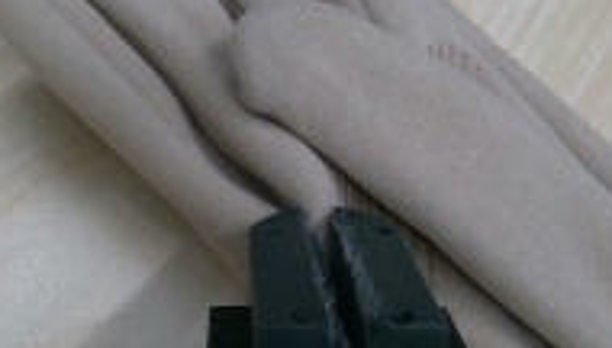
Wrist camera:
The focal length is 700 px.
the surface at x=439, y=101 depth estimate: 0.113 meters.
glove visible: Yes.
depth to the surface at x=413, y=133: 0.108 meters.
